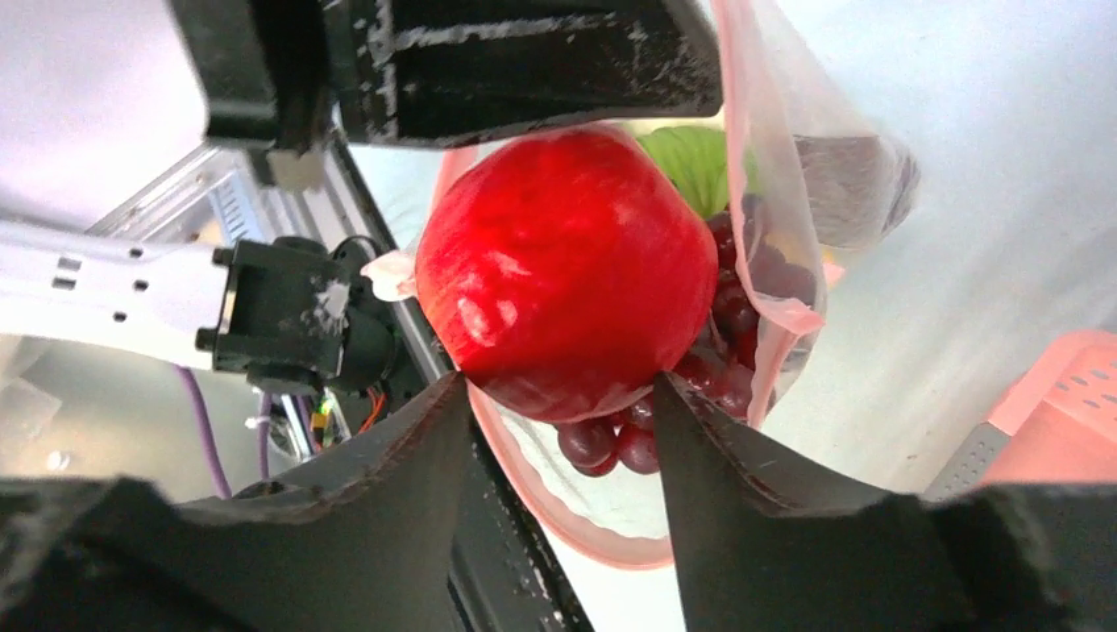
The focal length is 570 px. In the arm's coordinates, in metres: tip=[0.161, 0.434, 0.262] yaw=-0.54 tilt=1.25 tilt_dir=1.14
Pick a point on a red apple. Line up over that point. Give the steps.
Red apple: pixel (568, 253)
Where the gripper would land: (561, 383)
Offset right in the image ≈ 0.012 m
Offset up in the image ≈ 0.020 m
Image right, in the arm's axes = (cos(yaw), sin(yaw)) = (cos(-0.54), sin(-0.54)) = (0.858, -0.514)
Image up, in the arm's axes = (-sin(yaw), cos(yaw)) = (0.514, 0.858)
Move = offset right · image right + offset up · image up = 0.012 · (0.858, -0.514) + 0.020 · (0.514, 0.858) = (0.021, 0.011) m
New position = tip + move = (0.161, 0.434) + (0.021, 0.011) = (0.182, 0.445) m
Distance to move = √(0.021² + 0.011²) = 0.024 m
Lined up before the move (within 0.02 m)? 0.024 ≥ 0.02, so no
